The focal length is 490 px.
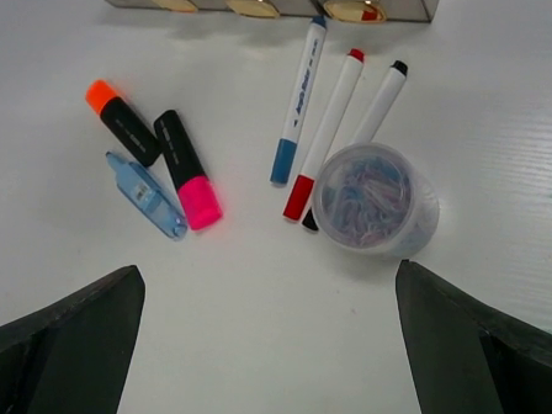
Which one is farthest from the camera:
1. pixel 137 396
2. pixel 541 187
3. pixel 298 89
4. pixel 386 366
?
pixel 137 396

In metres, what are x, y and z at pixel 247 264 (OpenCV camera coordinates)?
(-0.020, 0.040, 0.343)

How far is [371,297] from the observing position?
29.5cm

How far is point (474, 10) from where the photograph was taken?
0.296 m

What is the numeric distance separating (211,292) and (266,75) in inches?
6.51

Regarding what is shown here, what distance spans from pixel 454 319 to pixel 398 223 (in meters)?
0.150

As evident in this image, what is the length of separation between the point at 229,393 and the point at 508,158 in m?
0.232

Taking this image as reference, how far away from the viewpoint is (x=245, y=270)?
0.342 m

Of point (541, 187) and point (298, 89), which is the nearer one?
point (541, 187)

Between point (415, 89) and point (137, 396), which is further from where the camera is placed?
point (137, 396)

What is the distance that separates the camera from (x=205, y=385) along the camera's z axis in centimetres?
34.1

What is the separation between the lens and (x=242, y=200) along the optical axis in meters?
0.355

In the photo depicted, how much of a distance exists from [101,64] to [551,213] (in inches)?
15.76

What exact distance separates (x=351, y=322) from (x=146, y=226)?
0.189 meters

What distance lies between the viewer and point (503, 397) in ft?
0.247

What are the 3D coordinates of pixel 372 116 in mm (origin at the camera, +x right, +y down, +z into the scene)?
(62, -58, 310)

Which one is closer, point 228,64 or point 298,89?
point 298,89

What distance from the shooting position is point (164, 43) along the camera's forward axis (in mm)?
426

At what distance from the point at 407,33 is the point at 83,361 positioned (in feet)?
0.936

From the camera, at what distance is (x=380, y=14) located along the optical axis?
11.64 inches

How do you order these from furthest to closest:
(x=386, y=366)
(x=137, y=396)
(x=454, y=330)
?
(x=137, y=396)
(x=386, y=366)
(x=454, y=330)

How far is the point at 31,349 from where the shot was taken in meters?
0.086

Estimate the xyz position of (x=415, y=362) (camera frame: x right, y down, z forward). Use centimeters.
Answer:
(3.7, 4.1, 12.6)
